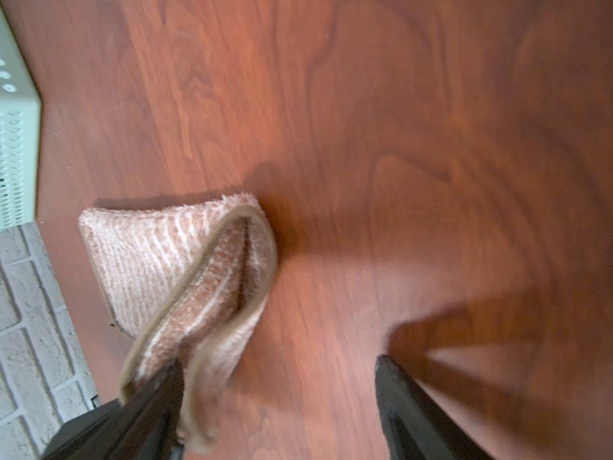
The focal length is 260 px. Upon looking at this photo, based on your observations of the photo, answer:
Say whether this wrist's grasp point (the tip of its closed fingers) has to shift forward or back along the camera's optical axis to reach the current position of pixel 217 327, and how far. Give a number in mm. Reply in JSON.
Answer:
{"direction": "forward", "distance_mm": 34}

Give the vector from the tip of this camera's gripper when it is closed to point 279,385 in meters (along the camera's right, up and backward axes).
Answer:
(-0.007, -0.032, -0.051)

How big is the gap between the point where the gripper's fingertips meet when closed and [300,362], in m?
0.039

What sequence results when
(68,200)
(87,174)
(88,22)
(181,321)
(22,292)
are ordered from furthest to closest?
1. (22,292)
2. (68,200)
3. (87,174)
4. (88,22)
5. (181,321)

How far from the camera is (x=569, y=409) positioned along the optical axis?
77mm

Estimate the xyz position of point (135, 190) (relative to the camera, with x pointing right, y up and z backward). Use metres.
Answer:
(-0.134, 0.029, -0.189)

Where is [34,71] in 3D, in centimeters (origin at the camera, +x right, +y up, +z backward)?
(-30.1, 16.4, -25.5)

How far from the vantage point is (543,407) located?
8.1 cm

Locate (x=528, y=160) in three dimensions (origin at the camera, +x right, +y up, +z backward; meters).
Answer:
(0.054, 0.016, -0.069)

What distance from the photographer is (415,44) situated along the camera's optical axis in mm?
74

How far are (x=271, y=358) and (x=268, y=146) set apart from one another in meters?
0.107

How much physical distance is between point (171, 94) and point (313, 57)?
0.093 m

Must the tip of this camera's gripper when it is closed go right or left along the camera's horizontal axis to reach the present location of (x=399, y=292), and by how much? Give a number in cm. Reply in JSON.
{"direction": "right", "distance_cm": 4.1}

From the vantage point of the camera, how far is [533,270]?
0.242ft

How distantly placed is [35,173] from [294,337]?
18.06 inches

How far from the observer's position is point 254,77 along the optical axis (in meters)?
0.105

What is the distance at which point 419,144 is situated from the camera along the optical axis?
0.263 ft

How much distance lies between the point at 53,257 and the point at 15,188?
142 millimetres

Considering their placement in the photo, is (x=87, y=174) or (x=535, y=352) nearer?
(x=535, y=352)

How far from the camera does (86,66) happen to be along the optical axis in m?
0.186

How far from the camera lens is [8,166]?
298mm

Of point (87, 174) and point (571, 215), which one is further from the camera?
point (87, 174)

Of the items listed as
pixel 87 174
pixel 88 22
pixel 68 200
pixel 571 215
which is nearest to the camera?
pixel 571 215

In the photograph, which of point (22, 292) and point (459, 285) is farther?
point (22, 292)

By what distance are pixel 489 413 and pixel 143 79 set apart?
0.720ft

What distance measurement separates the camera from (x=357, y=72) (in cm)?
8.4
